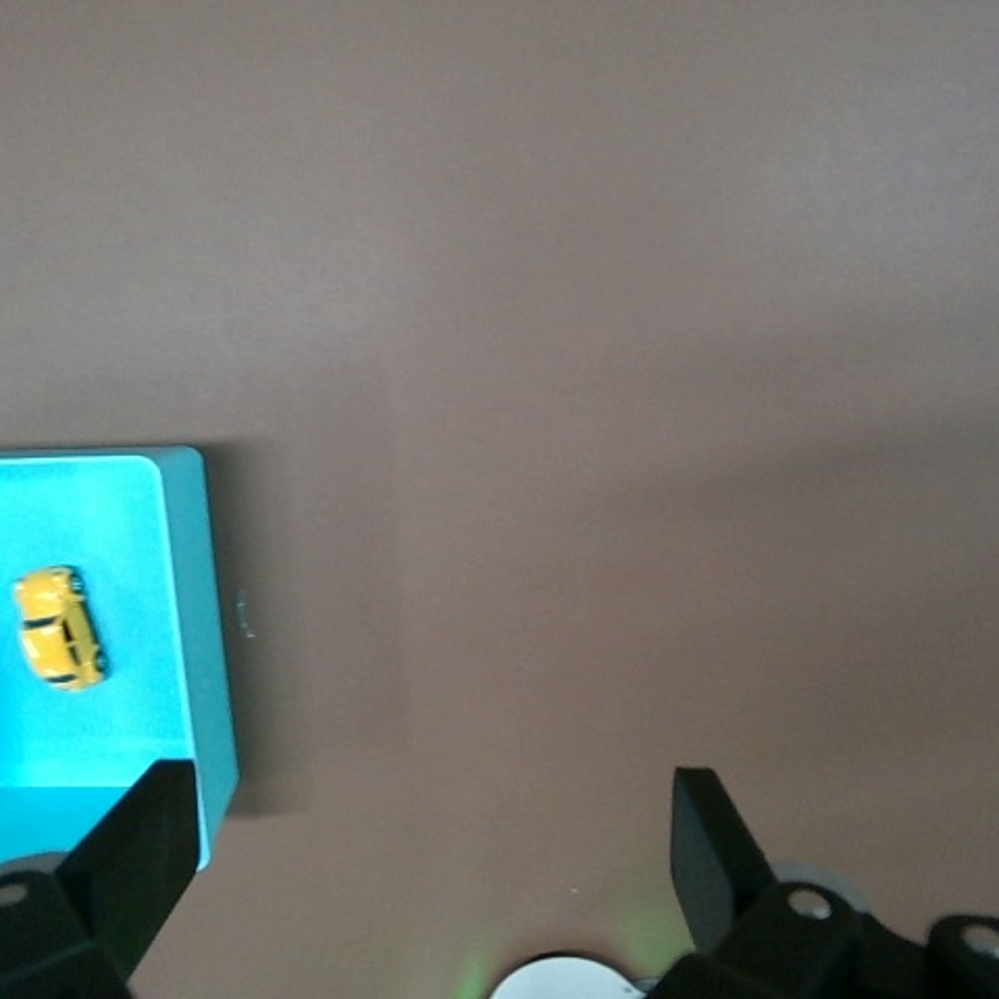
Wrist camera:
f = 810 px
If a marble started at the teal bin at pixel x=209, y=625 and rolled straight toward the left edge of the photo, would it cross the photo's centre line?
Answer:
no
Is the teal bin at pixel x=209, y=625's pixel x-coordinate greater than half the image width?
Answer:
no
